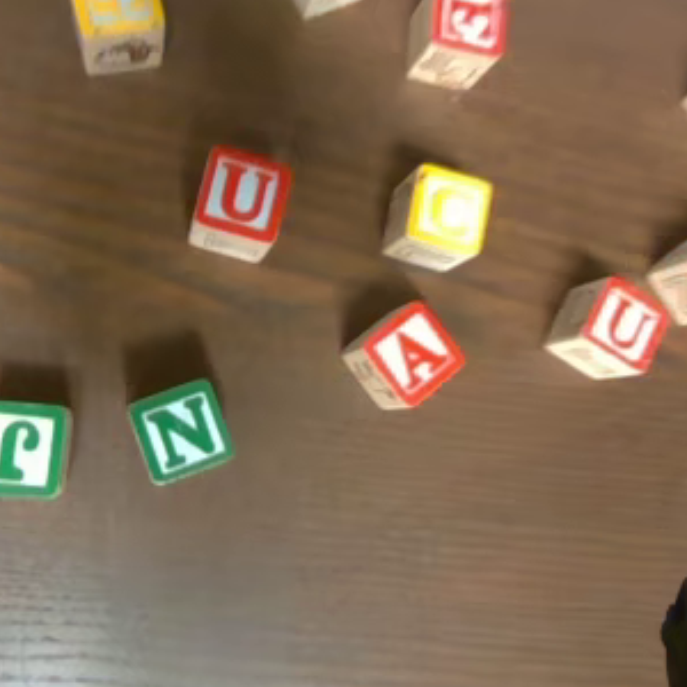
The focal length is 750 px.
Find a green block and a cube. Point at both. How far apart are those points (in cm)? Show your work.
Green block: at (186, 445), depth ≈ 25.3 cm
Cube: at (120, 37), depth ≈ 26.7 cm
Difference in the image plane ≈ 14.7 cm
Depth difference = 26.7 - 25.3 = 1.4 cm
Total distance = √(difference in the image plane² + depth difference²) = √(14.7² + 1.4²) = 14.8 cm
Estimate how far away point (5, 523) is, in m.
0.267
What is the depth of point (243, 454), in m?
0.288
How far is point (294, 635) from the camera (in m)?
0.285
